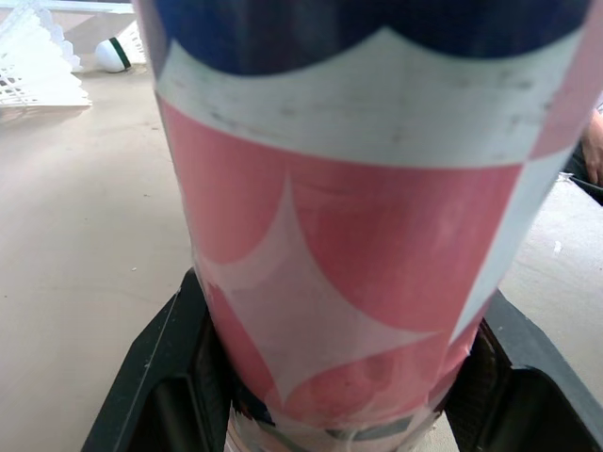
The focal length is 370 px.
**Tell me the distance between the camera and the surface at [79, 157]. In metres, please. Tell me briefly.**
Estimated at 0.21 m.

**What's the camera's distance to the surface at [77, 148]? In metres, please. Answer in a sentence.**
The camera is 0.21 m from the surface at [77, 148].

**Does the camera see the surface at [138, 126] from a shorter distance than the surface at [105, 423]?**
No

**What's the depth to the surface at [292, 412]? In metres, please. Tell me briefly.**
Looks like 0.06 m.

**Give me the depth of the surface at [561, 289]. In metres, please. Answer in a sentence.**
The camera is 0.13 m from the surface at [561, 289].

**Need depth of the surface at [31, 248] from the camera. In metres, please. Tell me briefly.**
Roughly 0.15 m from the viewpoint.

